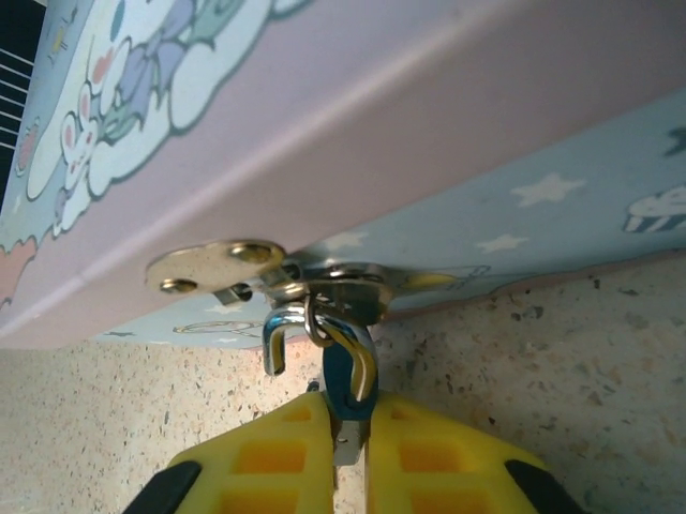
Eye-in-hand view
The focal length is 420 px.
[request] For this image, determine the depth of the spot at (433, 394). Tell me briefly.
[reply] The spot at (433, 394) sits about 9.9 centimetres away.
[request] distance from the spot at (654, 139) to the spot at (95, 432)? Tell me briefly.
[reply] Around 27.0 centimetres, point to point.
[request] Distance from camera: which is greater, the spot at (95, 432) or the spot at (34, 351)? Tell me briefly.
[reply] It would be the spot at (34, 351).
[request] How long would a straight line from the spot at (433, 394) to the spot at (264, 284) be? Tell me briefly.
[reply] They're about 5.3 centimetres apart.
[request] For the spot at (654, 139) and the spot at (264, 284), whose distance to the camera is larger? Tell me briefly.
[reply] The spot at (264, 284), I'd say.
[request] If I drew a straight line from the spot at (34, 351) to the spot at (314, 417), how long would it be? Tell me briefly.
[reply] They're about 36.7 centimetres apart.
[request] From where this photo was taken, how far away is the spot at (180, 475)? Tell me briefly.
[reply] About 6.0 centimetres from the camera.
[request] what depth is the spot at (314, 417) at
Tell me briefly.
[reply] I'd say 8.0 centimetres.
